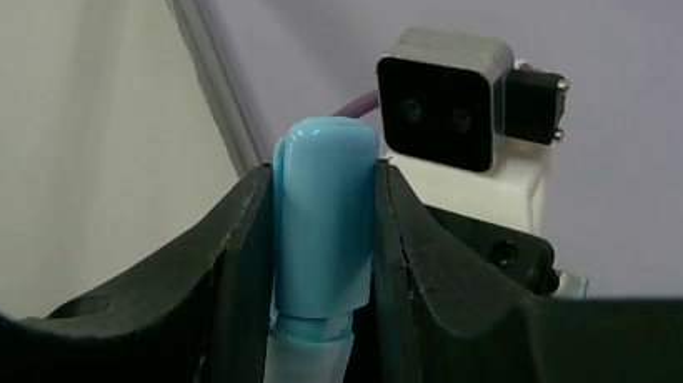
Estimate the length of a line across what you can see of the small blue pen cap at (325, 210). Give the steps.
Real span ≈ 4.2 cm
Opposite edges: (325, 119), (325, 317)
Apparent span = 317 − 119 = 198 px
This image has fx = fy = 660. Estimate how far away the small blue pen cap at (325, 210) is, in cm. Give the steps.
Distance = focal length × real span / apparent span = 660 × 4.2 / 198 = 14.0 cm
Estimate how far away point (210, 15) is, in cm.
71.4
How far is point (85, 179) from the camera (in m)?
0.872
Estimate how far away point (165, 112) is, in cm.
77.8
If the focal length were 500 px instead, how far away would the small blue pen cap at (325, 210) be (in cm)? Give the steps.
Distance = focal length × real span / apparent span = 500 × 4.2 / 198 = 10.6 cm
